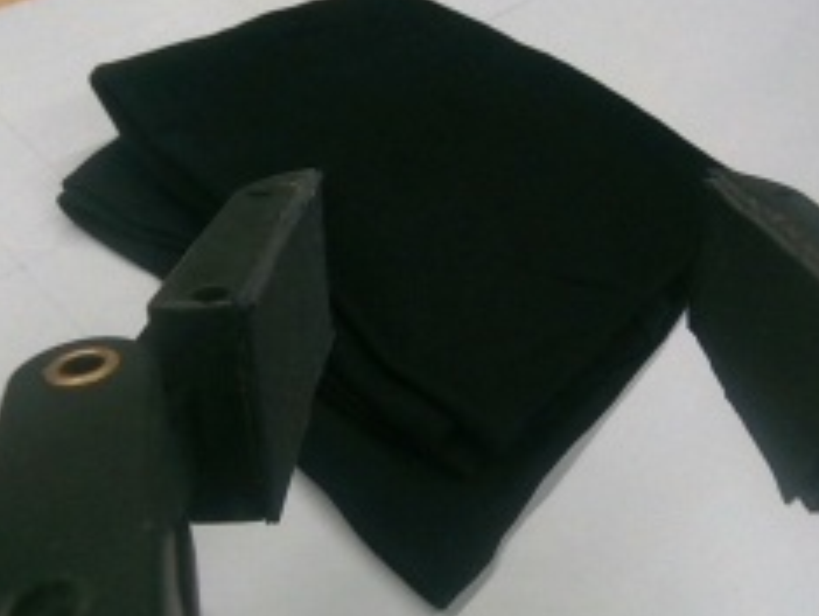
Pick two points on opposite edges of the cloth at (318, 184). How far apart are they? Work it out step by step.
True span: about 19.2 cm
Endpoints: (150, 53), (605, 409)
Span in the image = sqrt((605 - 150)^2 + (409 - 53)^2) = 578 px
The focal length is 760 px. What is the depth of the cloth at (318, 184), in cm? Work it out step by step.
Distance from the camera = focal length * true span / span in the image = 760 * 19.2 / 578 = 25.2 cm
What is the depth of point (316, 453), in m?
0.205
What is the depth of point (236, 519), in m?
0.084
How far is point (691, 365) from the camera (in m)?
0.241
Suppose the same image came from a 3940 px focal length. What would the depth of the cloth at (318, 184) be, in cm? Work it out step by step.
Distance from the camera = focal length * true span / span in the image = 3940 * 19.2 / 578 = 130.9 cm
